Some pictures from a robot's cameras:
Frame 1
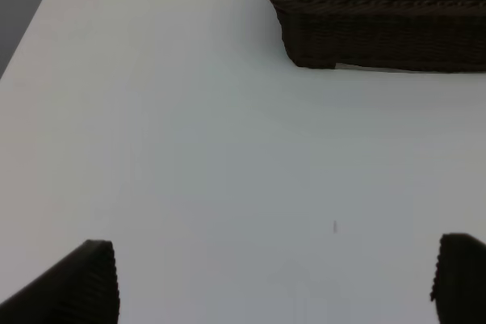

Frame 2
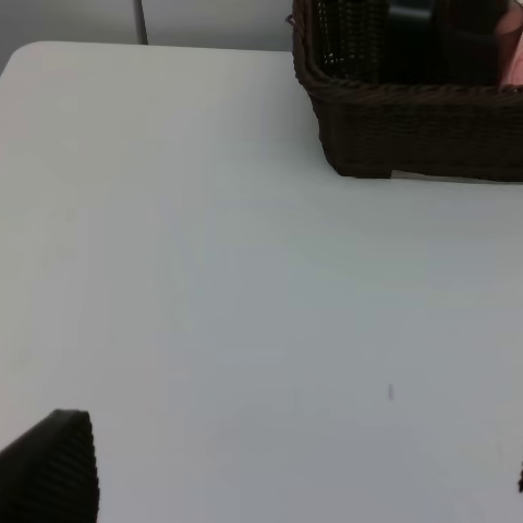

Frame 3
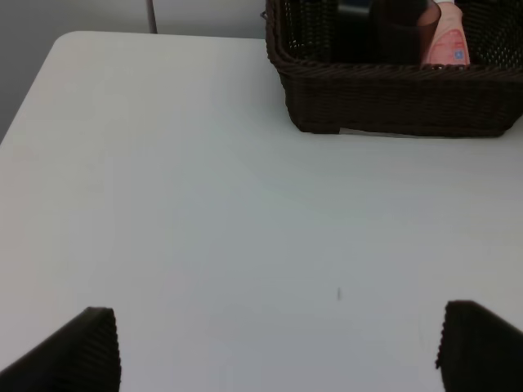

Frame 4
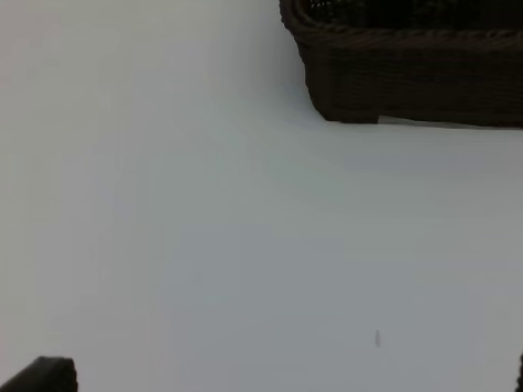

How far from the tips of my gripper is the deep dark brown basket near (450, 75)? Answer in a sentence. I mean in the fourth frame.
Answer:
Distance is 40.2 cm.
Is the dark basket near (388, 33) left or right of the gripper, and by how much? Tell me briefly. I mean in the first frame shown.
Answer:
Around 12.3 cm to the right.
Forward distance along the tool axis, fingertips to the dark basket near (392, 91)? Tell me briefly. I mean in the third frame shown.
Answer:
Close to 37.6 cm.
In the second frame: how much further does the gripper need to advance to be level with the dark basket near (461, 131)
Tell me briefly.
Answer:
Close to 38.3 cm.
